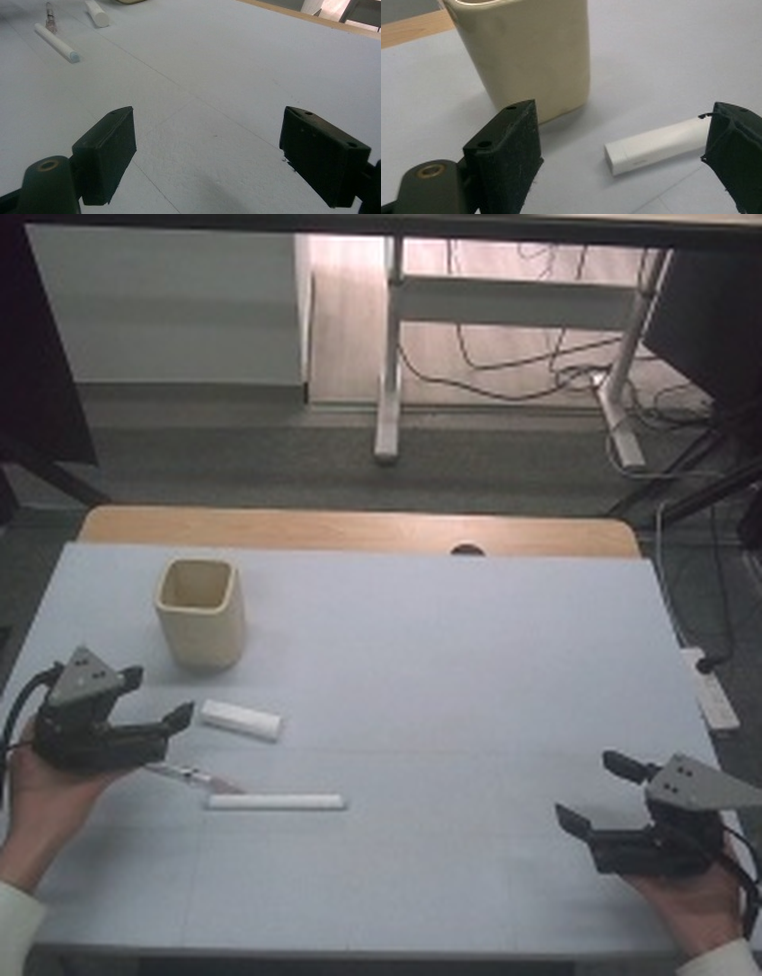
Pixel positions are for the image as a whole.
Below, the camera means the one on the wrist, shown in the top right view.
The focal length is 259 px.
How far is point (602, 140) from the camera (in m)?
0.214
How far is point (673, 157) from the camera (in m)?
0.206
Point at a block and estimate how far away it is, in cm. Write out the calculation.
Pixel: (654, 145)
Edges: (655, 128), (664, 159)
Apparent size = √((664 - 655)² + (159 - 128)²) = 32 px
Actual size ≈ 2.4 cm
Depth = focal length · actual size / apparent size = 259 · 2.4 / 32 = 19.4 cm
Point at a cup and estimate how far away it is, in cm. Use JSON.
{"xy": [534, 54], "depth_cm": 16.5}
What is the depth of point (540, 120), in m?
0.216
